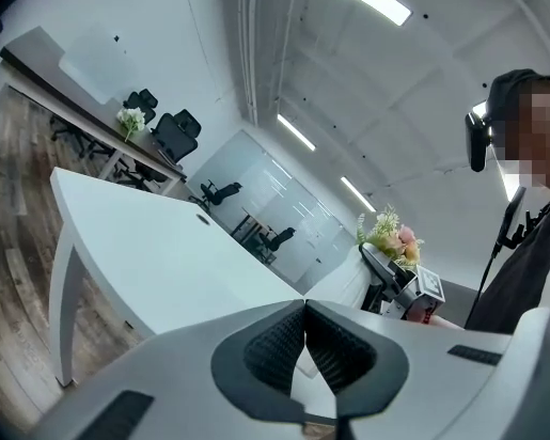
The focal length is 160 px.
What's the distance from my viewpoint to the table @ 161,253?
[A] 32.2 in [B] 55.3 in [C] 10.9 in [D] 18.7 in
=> [C] 10.9 in
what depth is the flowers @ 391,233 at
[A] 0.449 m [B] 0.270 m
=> [B] 0.270 m
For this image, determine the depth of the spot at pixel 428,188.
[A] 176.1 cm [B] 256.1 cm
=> [B] 256.1 cm
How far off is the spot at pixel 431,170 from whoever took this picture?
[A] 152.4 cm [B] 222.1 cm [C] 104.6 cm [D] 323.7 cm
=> [B] 222.1 cm
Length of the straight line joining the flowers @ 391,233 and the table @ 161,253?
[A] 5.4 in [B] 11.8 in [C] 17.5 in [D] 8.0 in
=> [C] 17.5 in
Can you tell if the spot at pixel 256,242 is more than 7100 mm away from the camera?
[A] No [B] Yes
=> [A] No
